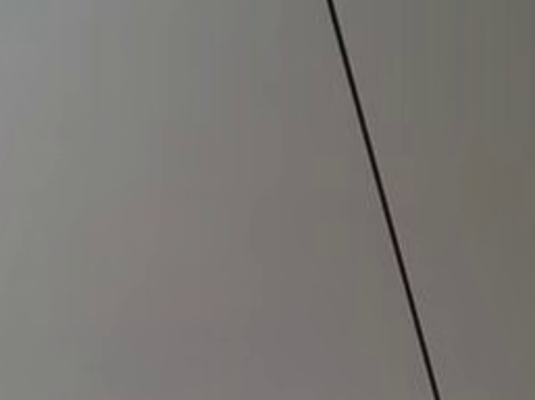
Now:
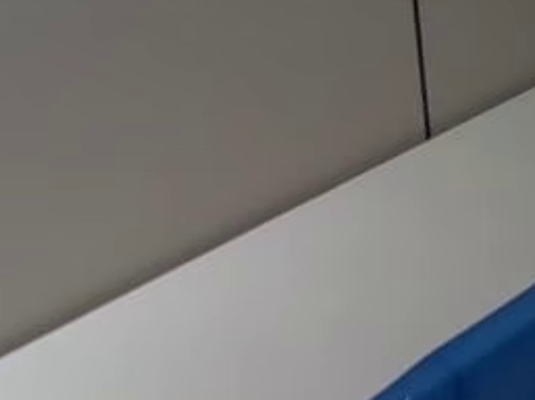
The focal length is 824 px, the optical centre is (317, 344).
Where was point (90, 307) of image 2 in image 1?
out of view
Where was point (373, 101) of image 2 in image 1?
out of view
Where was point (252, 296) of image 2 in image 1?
out of view
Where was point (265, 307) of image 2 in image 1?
out of view
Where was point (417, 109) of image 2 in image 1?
out of view
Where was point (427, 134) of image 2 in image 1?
out of view
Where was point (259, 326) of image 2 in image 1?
out of view
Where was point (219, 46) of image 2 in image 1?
out of view
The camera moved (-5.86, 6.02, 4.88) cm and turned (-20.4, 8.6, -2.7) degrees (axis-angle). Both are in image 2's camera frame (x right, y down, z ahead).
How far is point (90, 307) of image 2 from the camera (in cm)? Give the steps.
Same point in image 1: out of view, so can't triangulate
Estimated depth ≈ 48.5 cm
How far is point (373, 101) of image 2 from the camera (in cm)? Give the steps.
Same point in image 1: out of view, so can't triangulate
Estimated depth ≈ 53.7 cm
